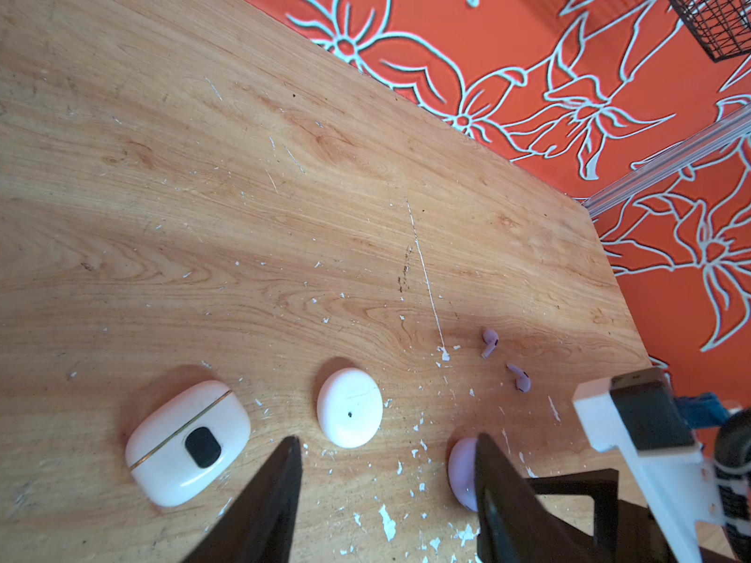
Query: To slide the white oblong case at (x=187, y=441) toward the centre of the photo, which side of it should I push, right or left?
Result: left
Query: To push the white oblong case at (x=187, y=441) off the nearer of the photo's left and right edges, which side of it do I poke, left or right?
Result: right
